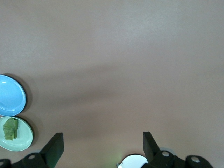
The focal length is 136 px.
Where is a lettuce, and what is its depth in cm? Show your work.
Position in the image: (10, 128)
Edge pixels: (9, 140), (11, 117)
Size in pixels = sqrt((11 - 9)^2 + (140 - 117)^2) = 23 px
Physical size: about 10.7 cm
Distance from the camera = focal length * physical size / size in pixels = 136 * 10.7 / 23 = 63.3 cm
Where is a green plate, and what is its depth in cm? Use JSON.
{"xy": [24, 139], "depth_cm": 67.7}
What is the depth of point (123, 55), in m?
0.555
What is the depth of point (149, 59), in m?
0.556
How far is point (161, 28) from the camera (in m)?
0.521
